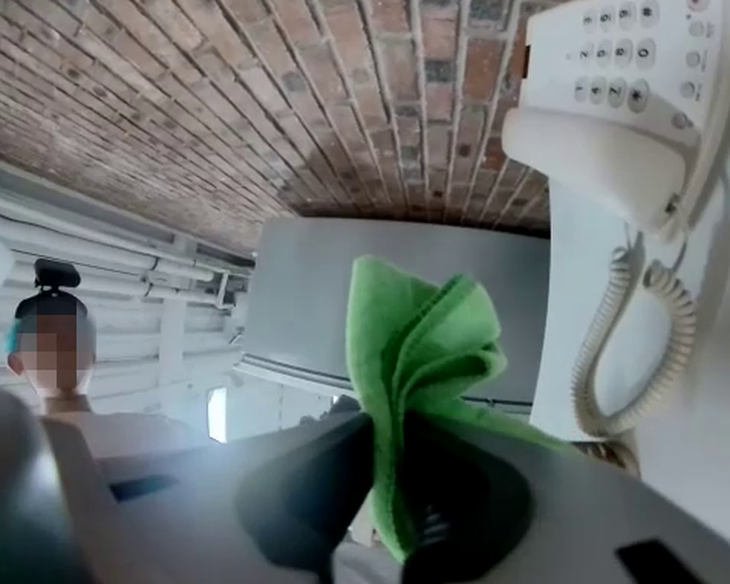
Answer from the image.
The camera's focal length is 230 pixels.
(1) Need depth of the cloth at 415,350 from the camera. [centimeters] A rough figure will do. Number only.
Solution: 10
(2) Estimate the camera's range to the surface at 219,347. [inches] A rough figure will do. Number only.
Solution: 84
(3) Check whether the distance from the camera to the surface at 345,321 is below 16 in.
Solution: No.
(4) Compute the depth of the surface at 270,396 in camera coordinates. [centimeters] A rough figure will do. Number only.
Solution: 259
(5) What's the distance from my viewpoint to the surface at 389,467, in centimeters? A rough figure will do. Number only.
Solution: 9
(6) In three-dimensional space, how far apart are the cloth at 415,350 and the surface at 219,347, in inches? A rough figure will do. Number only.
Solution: 102
